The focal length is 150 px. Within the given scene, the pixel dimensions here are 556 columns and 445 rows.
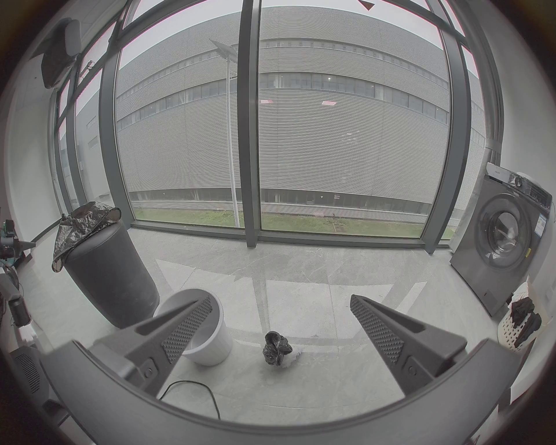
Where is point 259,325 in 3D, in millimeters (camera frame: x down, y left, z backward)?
(294, 51, -375)

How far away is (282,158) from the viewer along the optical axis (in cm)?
60.9

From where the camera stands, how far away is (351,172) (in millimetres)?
567

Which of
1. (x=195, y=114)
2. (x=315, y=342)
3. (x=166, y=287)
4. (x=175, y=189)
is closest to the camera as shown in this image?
(x=315, y=342)

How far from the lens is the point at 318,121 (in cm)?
51.8

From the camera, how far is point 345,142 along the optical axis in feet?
1.715

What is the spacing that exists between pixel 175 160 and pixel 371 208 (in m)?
1.050

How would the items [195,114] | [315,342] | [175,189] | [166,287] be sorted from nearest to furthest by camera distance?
1. [315,342]
2. [166,287]
3. [195,114]
4. [175,189]

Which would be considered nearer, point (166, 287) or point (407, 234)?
point (166, 287)

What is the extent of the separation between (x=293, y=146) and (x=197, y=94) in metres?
0.554

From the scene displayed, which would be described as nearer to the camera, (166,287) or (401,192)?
(166,287)

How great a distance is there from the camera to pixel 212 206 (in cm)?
79.0

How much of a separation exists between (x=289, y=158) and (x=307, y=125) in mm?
158

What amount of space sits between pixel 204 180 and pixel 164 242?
1.296ft

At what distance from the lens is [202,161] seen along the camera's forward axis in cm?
69.1

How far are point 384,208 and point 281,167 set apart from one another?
52.2 centimetres

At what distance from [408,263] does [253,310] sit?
0.709m

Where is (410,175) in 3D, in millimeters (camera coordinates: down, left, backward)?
(-213, -603, -515)

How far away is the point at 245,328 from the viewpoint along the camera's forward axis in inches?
14.31

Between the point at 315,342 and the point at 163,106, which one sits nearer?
the point at 315,342

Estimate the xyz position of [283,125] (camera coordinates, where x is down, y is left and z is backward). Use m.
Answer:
(-0.399, -0.028, -0.552)

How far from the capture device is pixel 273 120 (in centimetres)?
55.0

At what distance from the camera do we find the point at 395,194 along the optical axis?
0.571 m
